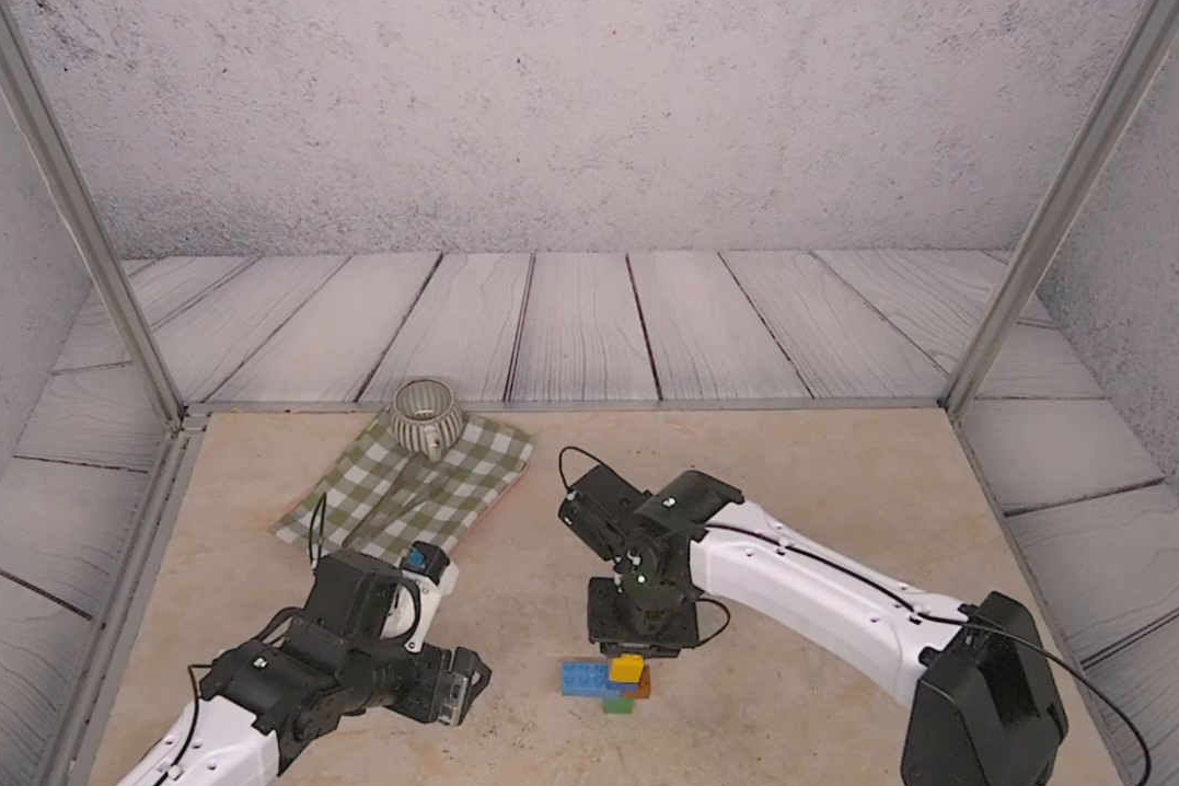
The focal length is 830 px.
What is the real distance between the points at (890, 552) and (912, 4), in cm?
63.0
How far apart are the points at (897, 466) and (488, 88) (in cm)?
75.2
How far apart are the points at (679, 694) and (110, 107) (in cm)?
92.3
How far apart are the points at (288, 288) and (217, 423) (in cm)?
25.3
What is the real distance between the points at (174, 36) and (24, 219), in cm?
26.2
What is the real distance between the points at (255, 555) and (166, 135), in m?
0.514
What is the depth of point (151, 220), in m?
1.035
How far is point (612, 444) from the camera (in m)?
1.203
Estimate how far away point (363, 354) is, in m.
1.208
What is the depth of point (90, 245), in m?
1.029
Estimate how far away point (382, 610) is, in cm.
64.1
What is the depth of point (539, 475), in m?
1.150
